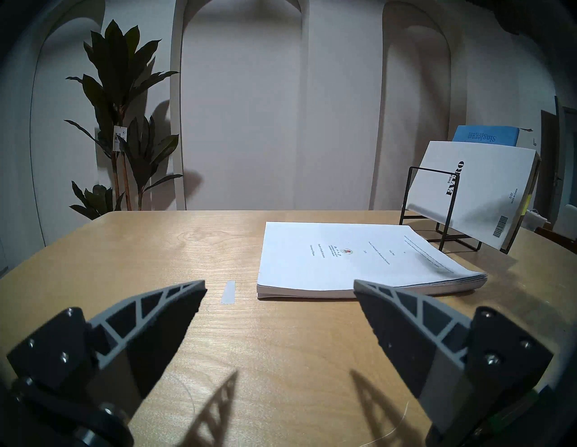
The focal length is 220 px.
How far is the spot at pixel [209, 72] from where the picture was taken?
Approximately 129.2 centimeters.
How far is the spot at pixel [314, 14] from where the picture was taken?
Approximately 111.1 centimeters.
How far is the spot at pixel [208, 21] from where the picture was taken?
Approximately 118.5 centimeters.
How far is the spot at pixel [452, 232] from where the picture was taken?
Approximately 46.9 centimeters.
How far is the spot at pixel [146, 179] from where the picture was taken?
Approximately 111.1 centimeters.
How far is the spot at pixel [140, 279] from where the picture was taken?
Approximately 26.2 centimeters.
